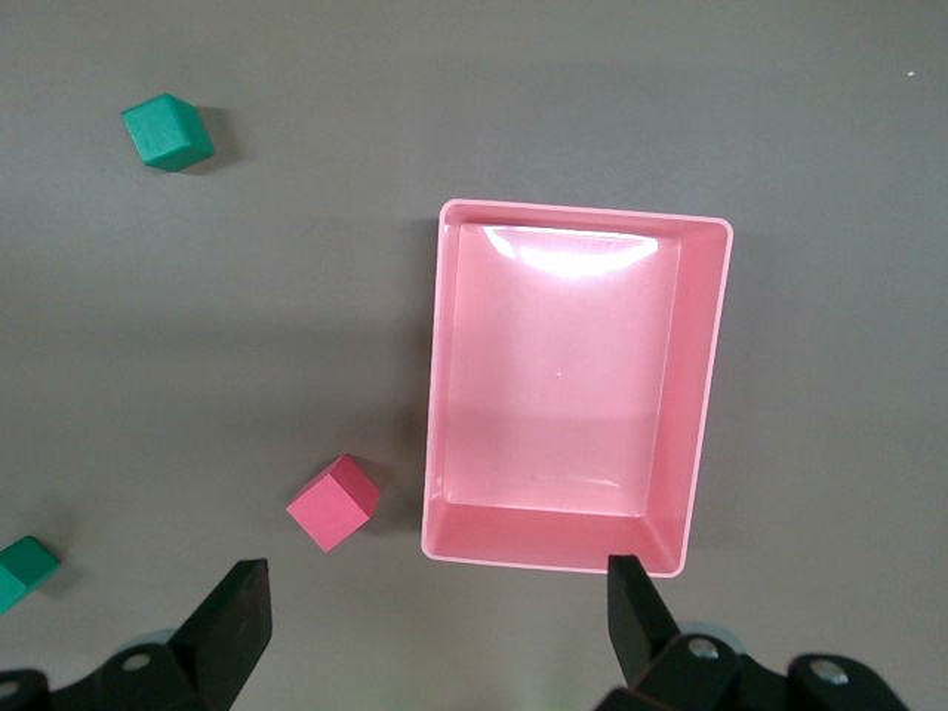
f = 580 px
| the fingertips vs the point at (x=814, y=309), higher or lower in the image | lower |
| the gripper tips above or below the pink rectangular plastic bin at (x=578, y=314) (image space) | below |
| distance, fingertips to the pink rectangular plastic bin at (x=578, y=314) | 44 centimeters |
